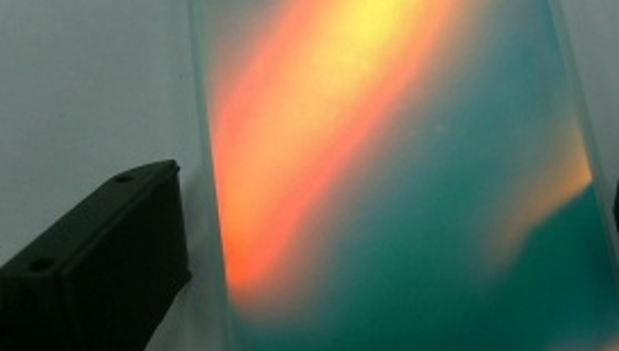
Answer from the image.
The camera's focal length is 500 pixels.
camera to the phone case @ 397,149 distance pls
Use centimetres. Roughly 10.1 centimetres.
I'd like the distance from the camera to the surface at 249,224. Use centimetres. It's roughly 9.2 centimetres from the lens.
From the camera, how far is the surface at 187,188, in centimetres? I'd say 10.4 centimetres.
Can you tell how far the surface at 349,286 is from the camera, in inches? It's roughly 3.5 inches from the lens.
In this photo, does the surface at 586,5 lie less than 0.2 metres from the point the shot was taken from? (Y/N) Y
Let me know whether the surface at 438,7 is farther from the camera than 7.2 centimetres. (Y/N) Y
